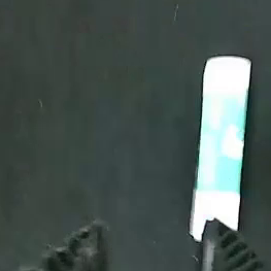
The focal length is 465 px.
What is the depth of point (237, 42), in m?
0.218
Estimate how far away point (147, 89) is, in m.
0.214
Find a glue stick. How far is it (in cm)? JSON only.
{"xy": [221, 145], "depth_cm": 20.2}
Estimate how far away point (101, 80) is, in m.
0.211
